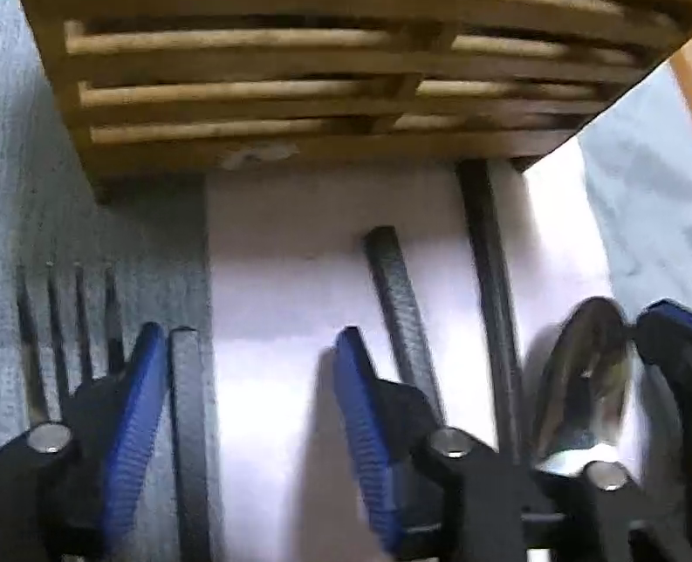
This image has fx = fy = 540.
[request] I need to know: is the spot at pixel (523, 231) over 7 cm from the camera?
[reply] Yes
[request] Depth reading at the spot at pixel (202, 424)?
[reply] 11.2 cm
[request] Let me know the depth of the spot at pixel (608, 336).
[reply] 13.7 cm
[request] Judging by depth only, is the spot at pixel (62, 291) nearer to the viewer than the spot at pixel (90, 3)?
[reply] No
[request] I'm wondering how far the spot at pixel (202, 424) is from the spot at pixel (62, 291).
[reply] 4.4 cm
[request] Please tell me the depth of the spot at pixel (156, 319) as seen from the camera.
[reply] 11.6 cm
